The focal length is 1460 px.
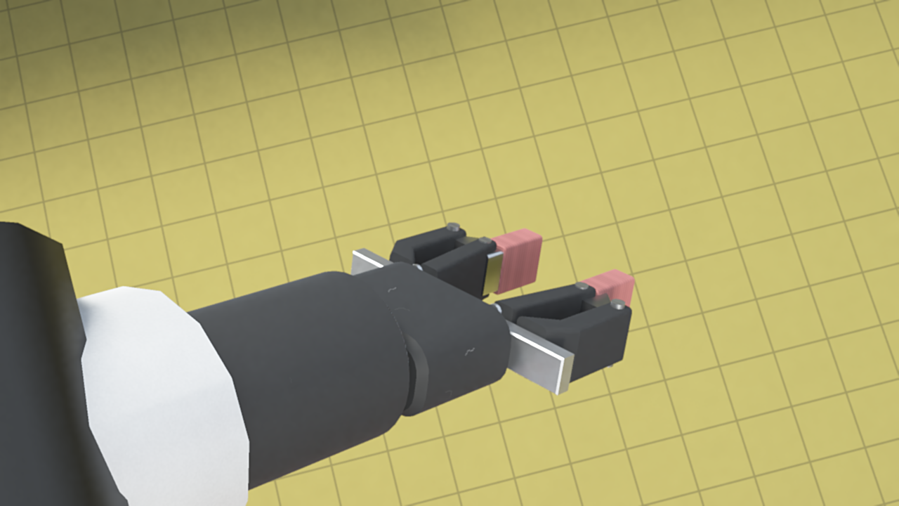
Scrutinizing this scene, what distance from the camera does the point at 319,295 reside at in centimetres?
40.9

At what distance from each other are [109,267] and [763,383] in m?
0.321

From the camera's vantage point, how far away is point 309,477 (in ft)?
2.232

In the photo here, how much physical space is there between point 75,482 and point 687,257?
44.6 cm

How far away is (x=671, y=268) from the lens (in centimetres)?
71.0

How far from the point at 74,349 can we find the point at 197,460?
0.040m

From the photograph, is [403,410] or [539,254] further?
[539,254]

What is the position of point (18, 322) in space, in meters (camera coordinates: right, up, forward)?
(-0.095, -0.015, 0.321)

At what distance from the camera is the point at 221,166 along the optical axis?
0.727 meters

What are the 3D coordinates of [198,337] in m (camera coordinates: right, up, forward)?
(-0.062, -0.021, 0.361)

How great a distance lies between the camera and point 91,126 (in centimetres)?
73.3

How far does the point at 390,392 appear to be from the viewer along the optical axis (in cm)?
41.2

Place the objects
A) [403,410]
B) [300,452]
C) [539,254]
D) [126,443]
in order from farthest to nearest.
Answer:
[539,254] > [403,410] > [300,452] > [126,443]

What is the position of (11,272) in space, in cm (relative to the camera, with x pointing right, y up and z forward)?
(-9.8, -0.4, 32.6)

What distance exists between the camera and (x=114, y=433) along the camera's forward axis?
13.16 inches

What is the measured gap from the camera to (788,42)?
0.746 m

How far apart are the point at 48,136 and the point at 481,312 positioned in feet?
1.204

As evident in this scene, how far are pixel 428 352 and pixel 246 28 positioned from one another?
37.3 centimetres

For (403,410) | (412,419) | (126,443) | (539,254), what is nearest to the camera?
(126,443)

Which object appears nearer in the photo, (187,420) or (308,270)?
(187,420)

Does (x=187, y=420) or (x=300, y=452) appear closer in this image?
(x=187, y=420)

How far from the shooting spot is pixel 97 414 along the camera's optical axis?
1.092 ft

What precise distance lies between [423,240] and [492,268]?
2.6 cm
